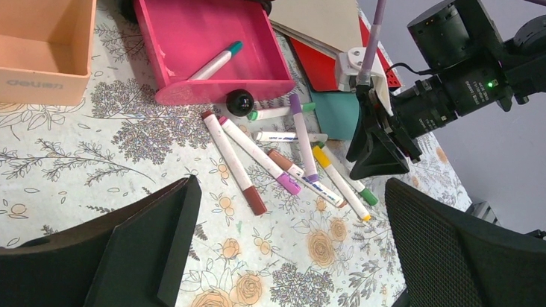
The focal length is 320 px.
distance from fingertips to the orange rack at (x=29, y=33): 26.0 cm
